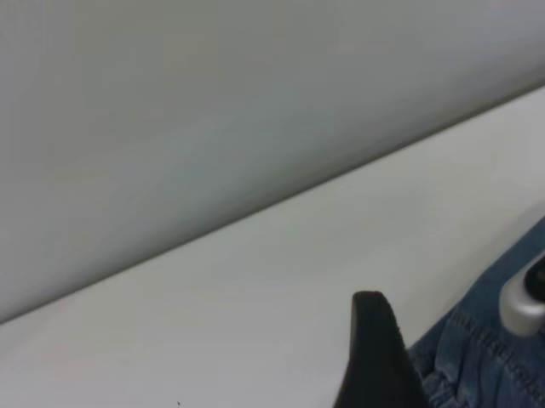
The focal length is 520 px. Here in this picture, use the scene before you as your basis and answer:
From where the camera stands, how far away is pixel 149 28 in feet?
1.349

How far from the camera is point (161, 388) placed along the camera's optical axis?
51.2cm

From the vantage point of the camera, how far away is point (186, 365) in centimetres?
51.8

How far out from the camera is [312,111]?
0.551 meters

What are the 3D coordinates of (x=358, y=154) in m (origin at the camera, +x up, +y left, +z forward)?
(0.069, -0.097, 0.641)

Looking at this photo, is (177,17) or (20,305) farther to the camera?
(20,305)

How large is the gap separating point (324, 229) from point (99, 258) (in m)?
0.278

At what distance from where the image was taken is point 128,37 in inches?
16.21

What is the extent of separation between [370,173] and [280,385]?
240 millimetres

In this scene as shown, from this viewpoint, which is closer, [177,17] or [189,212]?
[177,17]

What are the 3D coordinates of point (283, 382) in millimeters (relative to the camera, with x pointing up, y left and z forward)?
(-157, -4, 475)

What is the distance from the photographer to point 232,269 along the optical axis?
22.18 inches

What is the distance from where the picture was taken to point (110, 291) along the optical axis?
1.932 ft

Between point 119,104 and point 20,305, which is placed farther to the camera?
point 20,305

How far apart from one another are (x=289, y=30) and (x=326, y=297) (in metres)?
0.252

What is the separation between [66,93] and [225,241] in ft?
0.752

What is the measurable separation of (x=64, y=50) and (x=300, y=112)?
0.235 meters

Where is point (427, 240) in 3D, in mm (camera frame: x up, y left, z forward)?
(-30, -143, 501)

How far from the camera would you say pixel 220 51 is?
17.72 inches

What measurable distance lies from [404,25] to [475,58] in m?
0.121

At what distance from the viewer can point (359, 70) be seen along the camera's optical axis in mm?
527
